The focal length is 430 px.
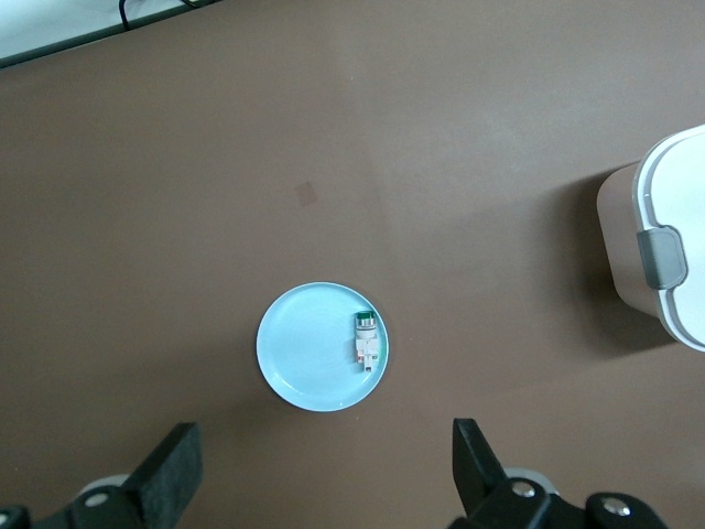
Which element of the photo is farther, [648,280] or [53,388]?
[53,388]

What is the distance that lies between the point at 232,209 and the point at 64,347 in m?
0.324

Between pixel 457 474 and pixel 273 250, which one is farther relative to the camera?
pixel 273 250

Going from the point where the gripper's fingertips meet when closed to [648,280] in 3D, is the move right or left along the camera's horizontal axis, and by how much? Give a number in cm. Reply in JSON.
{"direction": "right", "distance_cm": 32.5}

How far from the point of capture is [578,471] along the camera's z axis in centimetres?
61.5

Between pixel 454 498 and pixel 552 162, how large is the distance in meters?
0.501

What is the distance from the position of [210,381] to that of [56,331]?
23.8 cm

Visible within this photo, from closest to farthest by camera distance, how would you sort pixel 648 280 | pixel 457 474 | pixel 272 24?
pixel 457 474, pixel 648 280, pixel 272 24

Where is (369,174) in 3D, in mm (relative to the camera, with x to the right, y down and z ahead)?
(18, -131, 590)

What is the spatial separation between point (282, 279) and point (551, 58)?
1.556 feet

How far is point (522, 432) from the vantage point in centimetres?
61.2

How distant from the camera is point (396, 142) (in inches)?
23.04

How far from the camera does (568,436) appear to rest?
2.004 feet

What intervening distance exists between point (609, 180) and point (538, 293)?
175 mm

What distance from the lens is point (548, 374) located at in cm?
60.5

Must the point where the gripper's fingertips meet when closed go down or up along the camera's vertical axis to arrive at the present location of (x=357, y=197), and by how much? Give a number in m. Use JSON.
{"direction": "up", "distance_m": 0.161}

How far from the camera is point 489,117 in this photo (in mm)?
580

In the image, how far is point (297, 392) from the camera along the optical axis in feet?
2.001

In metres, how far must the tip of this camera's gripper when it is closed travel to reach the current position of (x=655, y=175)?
0.450

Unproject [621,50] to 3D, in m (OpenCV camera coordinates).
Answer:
(0.357, -0.294, 0.568)

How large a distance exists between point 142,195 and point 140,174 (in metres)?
0.029

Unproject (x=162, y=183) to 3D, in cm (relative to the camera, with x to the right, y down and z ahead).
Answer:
(-27.3, -12.1, 59.8)

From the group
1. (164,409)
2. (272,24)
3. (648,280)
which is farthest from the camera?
(164,409)

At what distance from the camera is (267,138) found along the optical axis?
589 millimetres

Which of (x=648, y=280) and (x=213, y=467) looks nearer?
(x=648, y=280)

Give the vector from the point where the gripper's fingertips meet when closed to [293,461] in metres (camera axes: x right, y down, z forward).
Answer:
(-0.082, 0.220, 0.460)

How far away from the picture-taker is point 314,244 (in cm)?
59.9
